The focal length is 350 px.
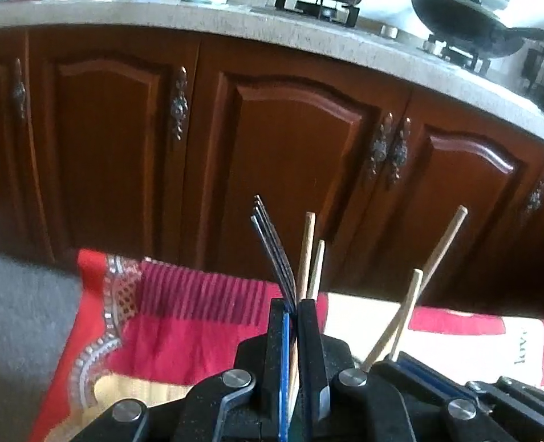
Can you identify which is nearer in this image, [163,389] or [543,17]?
[163,389]

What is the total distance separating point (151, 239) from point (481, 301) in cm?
95.8

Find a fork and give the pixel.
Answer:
(275, 253)

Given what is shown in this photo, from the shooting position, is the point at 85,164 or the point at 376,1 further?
the point at 376,1

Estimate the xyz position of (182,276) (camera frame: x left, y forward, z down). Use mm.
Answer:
(94, 358, 57)

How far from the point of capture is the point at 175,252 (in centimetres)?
86.1

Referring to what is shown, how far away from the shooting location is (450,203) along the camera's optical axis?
2.392ft

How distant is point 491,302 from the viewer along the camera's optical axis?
915 millimetres

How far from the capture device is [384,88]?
0.594 m

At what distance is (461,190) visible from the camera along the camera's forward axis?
0.707 m

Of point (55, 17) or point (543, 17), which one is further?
point (543, 17)

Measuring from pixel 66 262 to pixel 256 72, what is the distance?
769mm

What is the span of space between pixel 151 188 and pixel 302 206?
1.111 ft

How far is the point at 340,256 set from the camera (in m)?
0.837

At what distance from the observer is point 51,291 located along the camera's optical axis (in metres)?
0.916

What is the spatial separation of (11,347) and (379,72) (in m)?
1.115

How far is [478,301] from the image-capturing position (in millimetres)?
914

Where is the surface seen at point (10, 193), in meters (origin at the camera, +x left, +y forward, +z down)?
(0.723, 0.773, -0.080)
